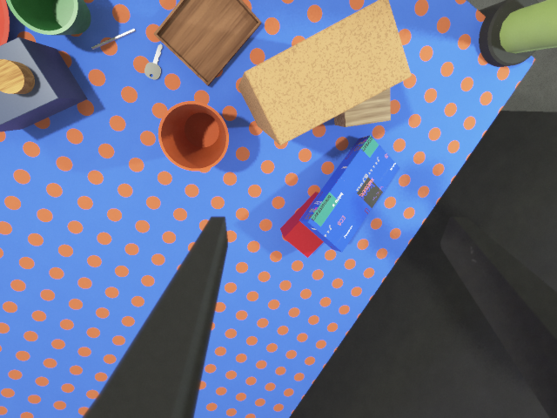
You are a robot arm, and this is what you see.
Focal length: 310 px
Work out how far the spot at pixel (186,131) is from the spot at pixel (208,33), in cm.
13.1 centimetres

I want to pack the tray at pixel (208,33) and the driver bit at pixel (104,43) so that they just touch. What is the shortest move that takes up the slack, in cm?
2.4 centimetres

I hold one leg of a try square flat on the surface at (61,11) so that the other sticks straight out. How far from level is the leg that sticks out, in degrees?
90 degrees

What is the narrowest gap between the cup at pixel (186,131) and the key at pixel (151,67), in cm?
5.8 centimetres

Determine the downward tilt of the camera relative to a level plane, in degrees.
70 degrees

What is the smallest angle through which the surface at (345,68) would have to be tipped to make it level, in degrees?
0 degrees

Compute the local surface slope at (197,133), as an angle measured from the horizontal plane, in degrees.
0 degrees

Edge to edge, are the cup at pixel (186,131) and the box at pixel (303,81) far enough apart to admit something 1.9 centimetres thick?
Yes

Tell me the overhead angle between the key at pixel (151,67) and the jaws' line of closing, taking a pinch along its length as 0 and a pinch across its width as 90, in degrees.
66 degrees

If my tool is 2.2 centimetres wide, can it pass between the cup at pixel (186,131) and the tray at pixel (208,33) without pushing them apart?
Yes

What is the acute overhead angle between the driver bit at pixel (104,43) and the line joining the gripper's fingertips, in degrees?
23 degrees

